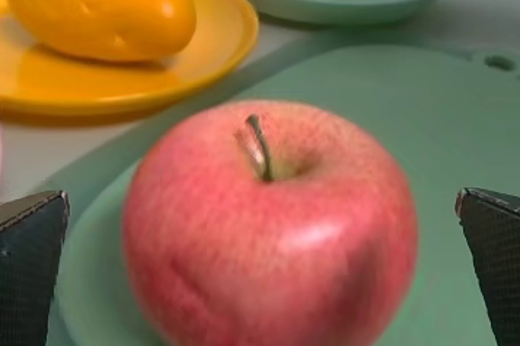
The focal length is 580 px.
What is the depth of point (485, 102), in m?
0.298
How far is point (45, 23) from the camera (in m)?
0.281
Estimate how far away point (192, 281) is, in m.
0.121
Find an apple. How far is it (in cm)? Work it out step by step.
Location: (268, 215)
Endpoints: (123, 245), (417, 245)
Size in the image = 417 - 123 = 294 px
Real size ≈ 6.8 cm
Depth = focal length · real size / size in the image = 580 · 6.8 / 294 = 13.4 cm
